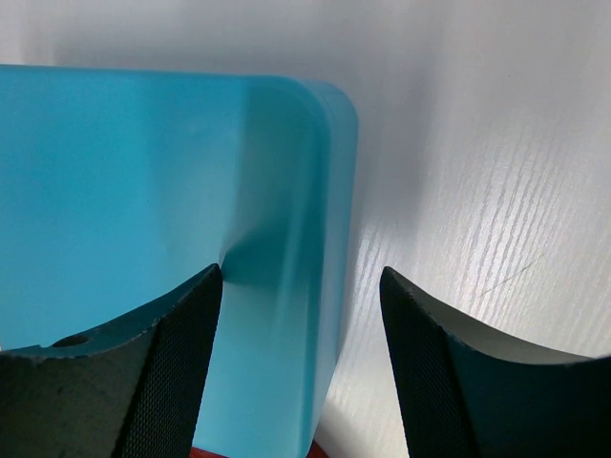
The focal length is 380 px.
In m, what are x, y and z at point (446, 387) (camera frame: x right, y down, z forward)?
(0.030, 0.034, 0.079)

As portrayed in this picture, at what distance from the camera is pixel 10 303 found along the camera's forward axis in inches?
7.70

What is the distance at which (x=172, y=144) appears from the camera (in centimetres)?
13.9

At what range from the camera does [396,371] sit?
12.1 centimetres

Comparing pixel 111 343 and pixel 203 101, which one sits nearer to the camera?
pixel 111 343

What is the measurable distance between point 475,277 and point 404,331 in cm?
9.7

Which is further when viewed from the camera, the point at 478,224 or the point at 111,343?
the point at 478,224

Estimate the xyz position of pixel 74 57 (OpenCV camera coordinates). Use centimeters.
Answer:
(-13.2, -9.7, 21.1)

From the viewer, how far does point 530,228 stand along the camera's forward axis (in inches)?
6.88

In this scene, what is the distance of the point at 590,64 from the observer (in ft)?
0.488

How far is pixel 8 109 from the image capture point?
0.155 meters

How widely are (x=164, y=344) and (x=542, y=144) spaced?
169 millimetres

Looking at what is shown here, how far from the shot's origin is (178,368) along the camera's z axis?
0.097 m

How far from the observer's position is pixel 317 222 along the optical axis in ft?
0.439

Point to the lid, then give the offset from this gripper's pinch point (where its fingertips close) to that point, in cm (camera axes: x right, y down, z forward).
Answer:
(115, 191), offset (-7.6, -3.3, 0.3)

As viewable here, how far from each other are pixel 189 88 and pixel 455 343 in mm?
116

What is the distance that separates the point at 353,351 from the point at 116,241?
0.144 m

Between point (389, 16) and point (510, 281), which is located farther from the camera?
point (510, 281)
